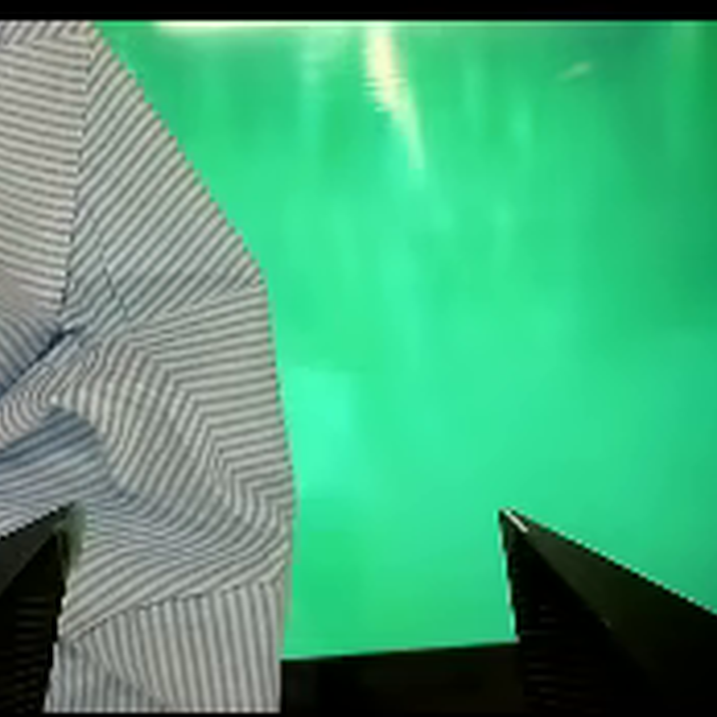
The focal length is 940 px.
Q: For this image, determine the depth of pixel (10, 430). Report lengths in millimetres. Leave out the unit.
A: 349
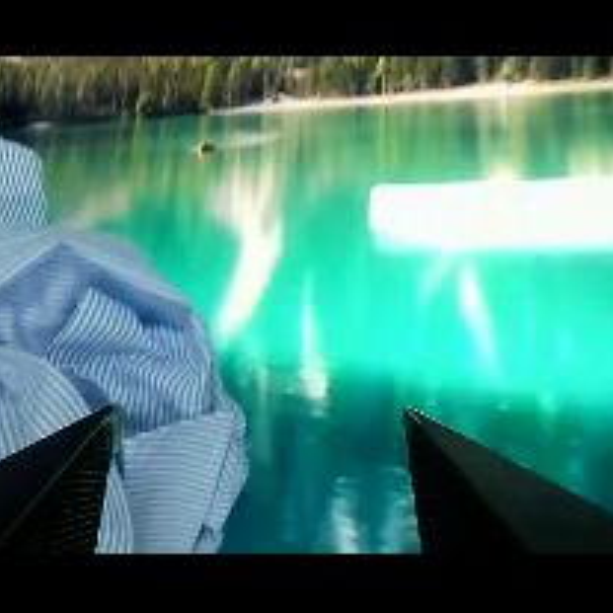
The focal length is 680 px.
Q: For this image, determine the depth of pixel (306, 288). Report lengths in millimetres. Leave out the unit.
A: 439
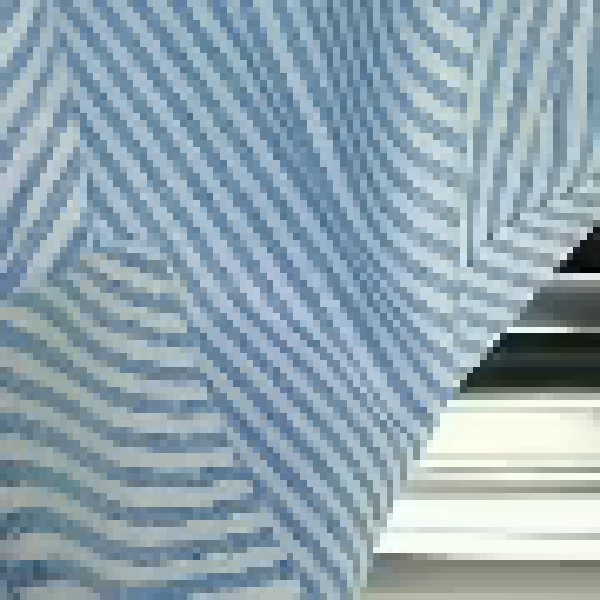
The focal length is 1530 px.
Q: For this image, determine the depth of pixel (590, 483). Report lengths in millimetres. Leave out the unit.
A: 326
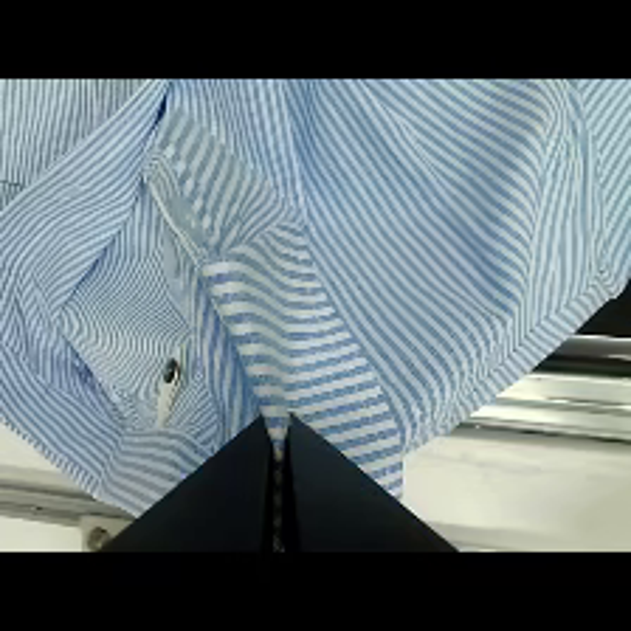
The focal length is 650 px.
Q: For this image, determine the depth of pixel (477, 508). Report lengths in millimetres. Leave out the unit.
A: 416
